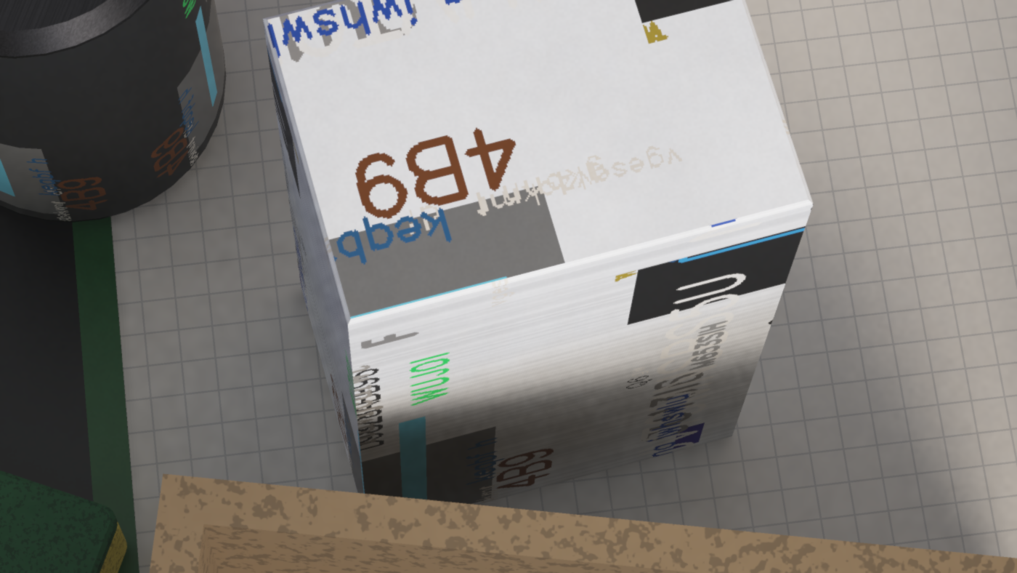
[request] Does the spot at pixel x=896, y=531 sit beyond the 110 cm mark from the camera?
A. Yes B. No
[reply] B. No
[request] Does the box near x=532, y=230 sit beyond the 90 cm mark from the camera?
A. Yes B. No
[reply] B. No
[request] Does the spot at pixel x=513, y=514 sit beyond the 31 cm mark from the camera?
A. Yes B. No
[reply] A. Yes
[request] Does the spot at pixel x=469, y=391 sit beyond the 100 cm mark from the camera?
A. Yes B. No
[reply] B. No
